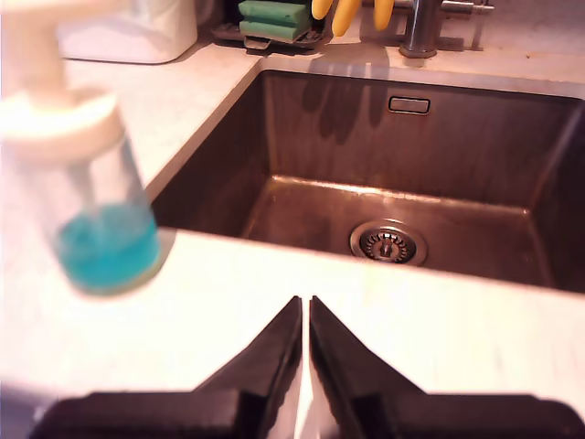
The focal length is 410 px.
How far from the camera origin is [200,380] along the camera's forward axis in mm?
221

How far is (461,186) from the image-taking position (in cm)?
66.8

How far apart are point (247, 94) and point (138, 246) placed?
1.243ft

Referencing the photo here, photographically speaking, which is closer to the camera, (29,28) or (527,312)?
(29,28)

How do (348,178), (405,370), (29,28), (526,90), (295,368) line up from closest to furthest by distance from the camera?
(295,368) → (29,28) → (405,370) → (526,90) → (348,178)

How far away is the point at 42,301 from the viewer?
10.31 inches

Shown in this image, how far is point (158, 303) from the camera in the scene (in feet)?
0.86

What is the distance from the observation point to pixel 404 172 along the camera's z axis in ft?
2.21

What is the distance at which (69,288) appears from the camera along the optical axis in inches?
10.66

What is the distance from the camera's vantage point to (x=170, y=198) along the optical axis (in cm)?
41.3

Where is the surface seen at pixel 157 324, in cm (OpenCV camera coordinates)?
(-8.4, 6.3, 24.9)

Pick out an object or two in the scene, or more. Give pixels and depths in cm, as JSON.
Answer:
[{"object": "steel sink", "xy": [394, 164], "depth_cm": 66.9}]

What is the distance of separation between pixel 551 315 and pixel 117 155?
27.4cm

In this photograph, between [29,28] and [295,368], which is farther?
[29,28]

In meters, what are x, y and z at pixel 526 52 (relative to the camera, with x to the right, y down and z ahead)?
(0.357, -0.262, 0.654)

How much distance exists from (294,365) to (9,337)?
0.706 feet

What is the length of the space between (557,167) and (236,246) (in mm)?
521

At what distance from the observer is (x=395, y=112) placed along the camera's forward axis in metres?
0.62
